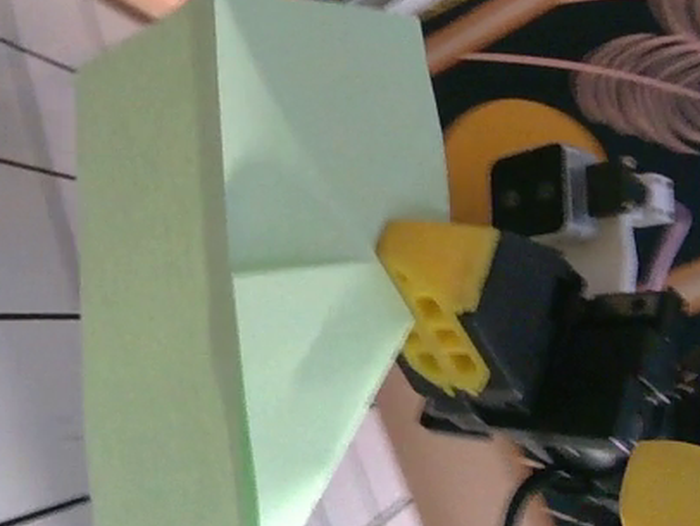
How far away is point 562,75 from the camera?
0.767 meters

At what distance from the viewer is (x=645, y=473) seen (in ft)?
0.314

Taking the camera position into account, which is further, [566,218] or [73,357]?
[73,357]

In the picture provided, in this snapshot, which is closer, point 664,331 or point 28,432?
point 664,331

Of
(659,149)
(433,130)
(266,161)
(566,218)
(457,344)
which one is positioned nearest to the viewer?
(266,161)

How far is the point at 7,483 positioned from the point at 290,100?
223 millimetres

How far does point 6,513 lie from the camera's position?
0.975ft

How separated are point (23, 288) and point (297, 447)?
22.9 centimetres

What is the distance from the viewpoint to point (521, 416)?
0.253 m

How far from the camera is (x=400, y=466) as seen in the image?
2.541ft

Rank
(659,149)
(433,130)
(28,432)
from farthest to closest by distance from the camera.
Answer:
(659,149), (28,432), (433,130)

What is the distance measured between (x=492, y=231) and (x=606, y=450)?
0.079 metres

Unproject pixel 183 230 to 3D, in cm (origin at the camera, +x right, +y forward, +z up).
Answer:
(-5.3, 21.2, 1.0)

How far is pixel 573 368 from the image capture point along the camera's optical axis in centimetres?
25.3

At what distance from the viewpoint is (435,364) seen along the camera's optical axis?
0.258 metres

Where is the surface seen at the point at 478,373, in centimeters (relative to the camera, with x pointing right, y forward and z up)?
(4.3, 24.1, -3.7)

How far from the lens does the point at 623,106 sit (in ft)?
2.437

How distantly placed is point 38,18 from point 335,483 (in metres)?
0.445

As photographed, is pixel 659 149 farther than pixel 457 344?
Yes

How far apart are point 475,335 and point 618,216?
0.105m

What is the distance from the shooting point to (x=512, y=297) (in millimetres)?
241

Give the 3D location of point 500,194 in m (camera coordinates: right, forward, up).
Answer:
(0.068, 0.320, 0.032)

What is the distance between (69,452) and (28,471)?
0.095 ft
